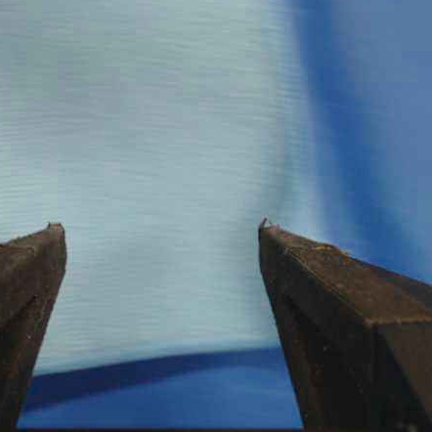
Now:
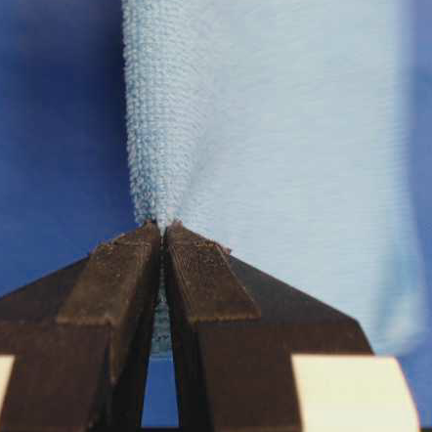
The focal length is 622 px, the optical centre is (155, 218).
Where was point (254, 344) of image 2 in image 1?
on the gripper
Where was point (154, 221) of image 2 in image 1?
moved
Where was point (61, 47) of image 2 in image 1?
out of view
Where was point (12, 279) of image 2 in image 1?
out of view
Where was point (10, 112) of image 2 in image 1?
out of view
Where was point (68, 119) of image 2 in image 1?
out of view
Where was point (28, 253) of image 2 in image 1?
out of view
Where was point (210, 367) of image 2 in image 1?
on the gripper
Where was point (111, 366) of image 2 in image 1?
on the gripper
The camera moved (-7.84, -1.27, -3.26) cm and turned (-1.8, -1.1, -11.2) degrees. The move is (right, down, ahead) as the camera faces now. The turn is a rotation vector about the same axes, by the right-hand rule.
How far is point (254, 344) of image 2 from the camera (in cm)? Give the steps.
In image 1: it moves with the camera, so can't triangulate
Estimated depth ≈ 8.2 cm
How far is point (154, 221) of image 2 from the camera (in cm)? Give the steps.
In image 1: it moved, so can't triangulate
Estimated depth ≈ 15.5 cm
